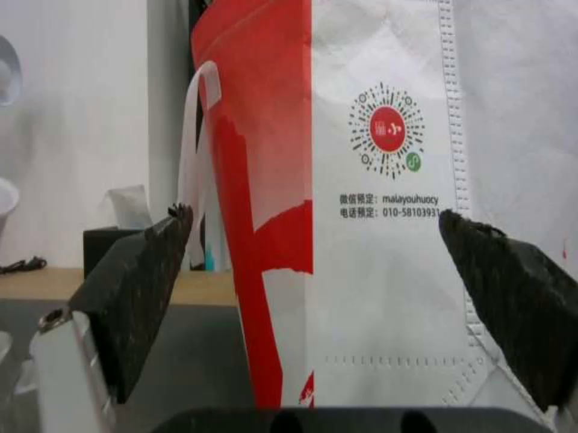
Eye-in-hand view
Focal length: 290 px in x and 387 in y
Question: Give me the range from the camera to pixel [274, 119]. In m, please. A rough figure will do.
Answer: Depth: 0.19 meters.

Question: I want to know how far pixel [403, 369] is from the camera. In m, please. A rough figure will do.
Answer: Estimated at 0.17 meters.

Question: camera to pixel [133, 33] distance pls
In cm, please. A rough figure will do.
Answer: I'd say 84 centimeters.

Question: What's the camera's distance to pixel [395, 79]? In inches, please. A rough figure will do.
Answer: Around 7 inches.

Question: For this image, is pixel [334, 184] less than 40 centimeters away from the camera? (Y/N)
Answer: Y

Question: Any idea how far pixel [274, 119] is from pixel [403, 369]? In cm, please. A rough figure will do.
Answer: The distance is about 14 centimeters.

